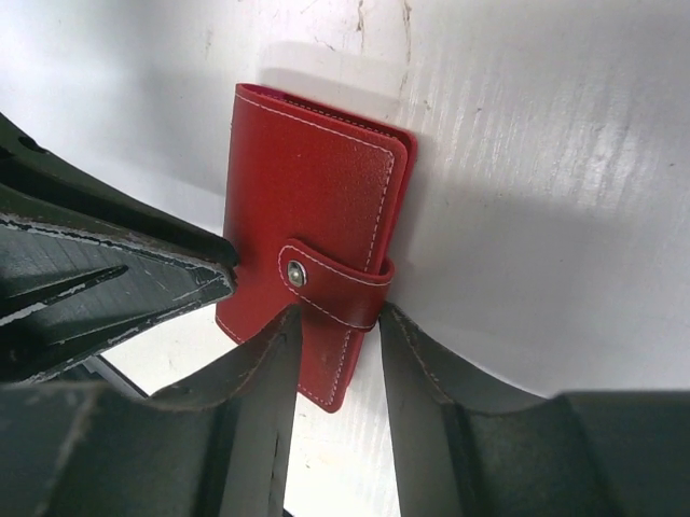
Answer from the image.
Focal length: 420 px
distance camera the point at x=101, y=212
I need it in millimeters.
Approx. 134 millimeters
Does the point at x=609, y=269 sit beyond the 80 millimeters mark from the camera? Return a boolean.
True
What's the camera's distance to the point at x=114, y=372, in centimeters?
Approx. 32.4 centimeters
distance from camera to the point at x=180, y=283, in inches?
Approx. 5.7 inches
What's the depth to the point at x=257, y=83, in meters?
Approx. 0.170 meters
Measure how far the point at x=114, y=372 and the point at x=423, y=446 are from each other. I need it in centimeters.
Approx. 31.4 centimeters
